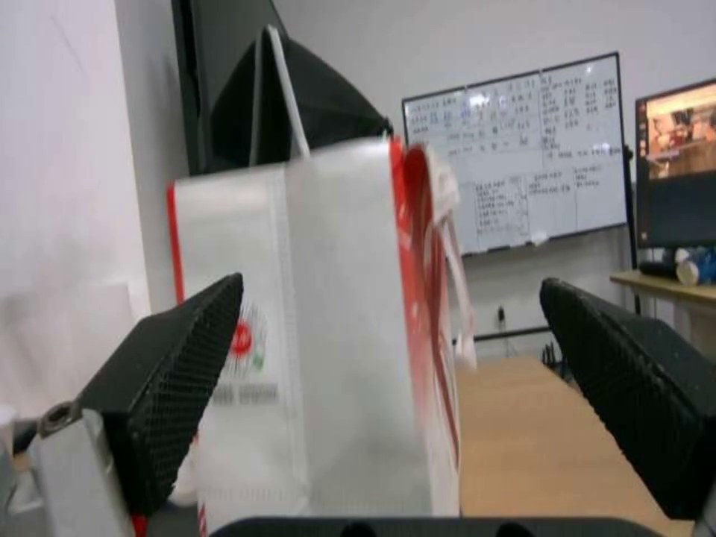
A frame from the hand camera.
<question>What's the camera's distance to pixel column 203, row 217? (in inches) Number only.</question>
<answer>10.7</answer>
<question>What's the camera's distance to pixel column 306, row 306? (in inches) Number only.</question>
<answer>10.1</answer>
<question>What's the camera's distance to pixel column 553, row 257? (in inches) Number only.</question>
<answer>106.7</answer>
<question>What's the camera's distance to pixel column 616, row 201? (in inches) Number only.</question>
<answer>93.9</answer>
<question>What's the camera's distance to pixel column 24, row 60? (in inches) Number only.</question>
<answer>32.1</answer>
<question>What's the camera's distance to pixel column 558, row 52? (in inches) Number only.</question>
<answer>95.9</answer>
